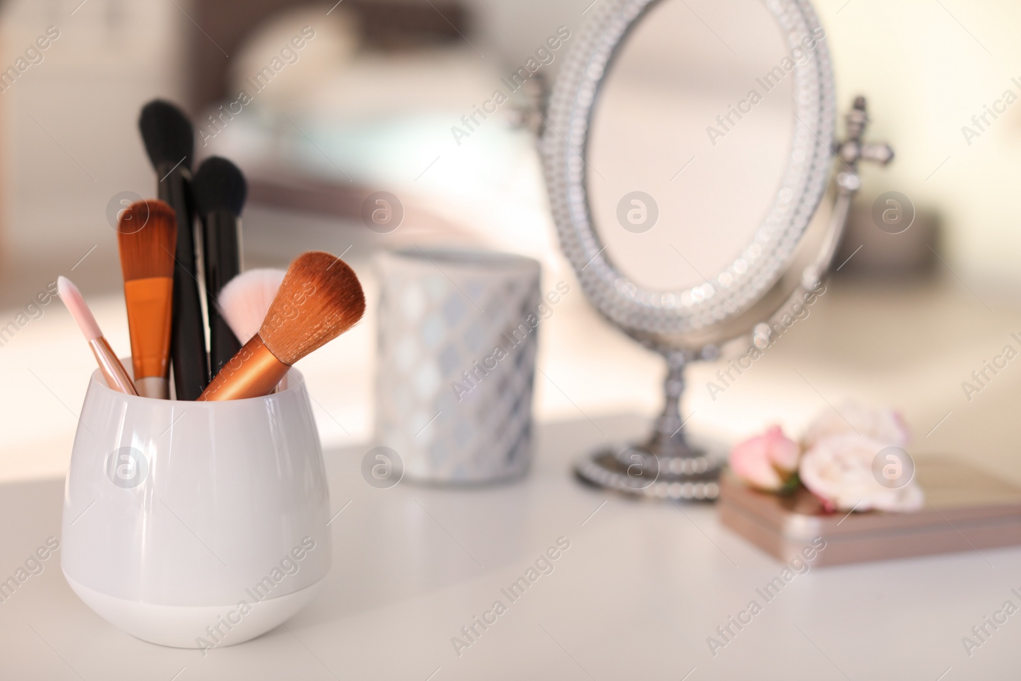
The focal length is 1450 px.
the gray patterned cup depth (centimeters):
62.8
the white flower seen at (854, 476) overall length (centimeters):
5.1
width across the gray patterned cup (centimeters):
6.7
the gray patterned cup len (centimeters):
10.1
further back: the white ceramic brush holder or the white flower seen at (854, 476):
white flower
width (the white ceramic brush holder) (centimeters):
8.4
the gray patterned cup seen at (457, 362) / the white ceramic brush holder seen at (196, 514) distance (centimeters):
19.4
